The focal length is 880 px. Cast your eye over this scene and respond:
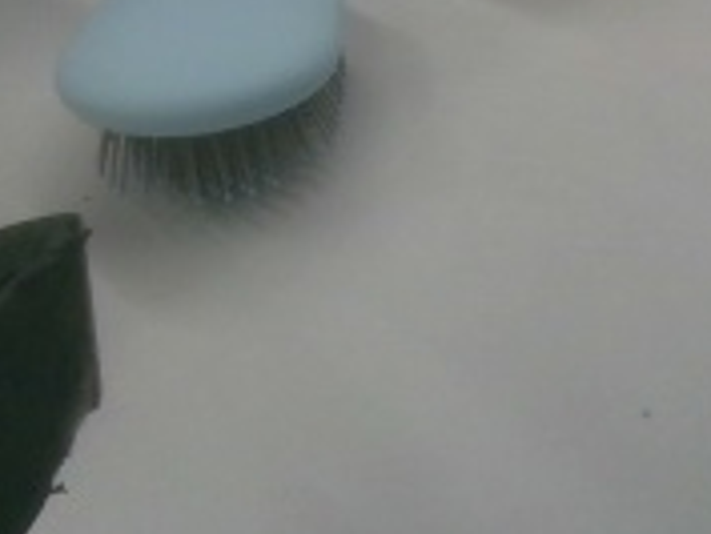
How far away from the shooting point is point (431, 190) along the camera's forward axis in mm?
233

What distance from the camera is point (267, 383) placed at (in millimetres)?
192

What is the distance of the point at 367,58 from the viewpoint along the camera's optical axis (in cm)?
28.0

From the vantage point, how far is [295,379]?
0.192m

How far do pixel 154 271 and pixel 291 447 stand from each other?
0.208ft

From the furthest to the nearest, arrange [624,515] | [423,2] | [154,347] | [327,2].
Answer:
[423,2], [327,2], [154,347], [624,515]

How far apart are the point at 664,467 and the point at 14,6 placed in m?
0.273

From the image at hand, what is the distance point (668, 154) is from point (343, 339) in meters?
0.109

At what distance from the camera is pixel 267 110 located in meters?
0.213

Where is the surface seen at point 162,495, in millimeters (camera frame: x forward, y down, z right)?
(174, 44, -37)

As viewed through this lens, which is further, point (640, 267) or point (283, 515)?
point (640, 267)

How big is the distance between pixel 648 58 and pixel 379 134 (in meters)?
0.094

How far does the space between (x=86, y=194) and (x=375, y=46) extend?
106 millimetres

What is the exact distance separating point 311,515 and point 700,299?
10.1 centimetres

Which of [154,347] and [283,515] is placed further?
[154,347]

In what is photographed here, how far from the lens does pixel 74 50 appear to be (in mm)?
223

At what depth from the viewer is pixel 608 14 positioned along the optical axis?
0.963ft

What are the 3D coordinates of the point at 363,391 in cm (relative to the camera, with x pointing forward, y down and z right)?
(18.8, 2.6, 0.2)

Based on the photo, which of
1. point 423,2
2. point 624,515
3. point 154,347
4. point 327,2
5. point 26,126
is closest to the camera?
point 624,515

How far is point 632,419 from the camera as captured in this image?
179 millimetres

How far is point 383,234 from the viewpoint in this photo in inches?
8.75

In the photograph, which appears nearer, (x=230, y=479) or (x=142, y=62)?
(x=230, y=479)

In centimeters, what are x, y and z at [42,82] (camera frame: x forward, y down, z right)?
(28.2, -6.0, -10.0)
